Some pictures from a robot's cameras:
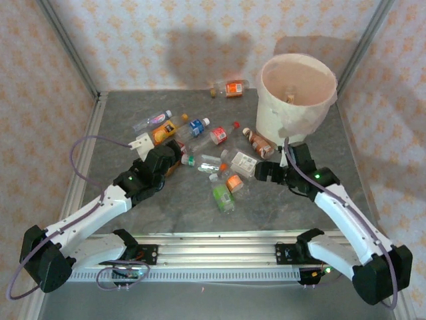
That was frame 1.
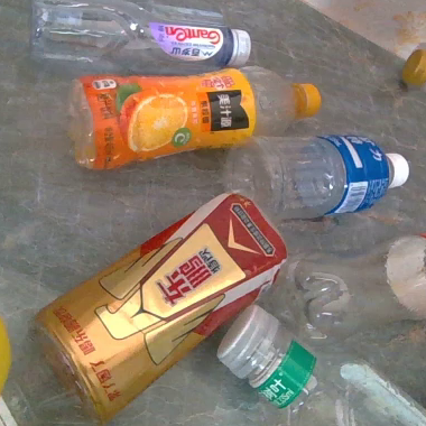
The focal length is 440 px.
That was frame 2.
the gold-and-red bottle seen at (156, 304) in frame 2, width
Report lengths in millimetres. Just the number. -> 60
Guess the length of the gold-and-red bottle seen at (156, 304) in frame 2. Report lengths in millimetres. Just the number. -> 139
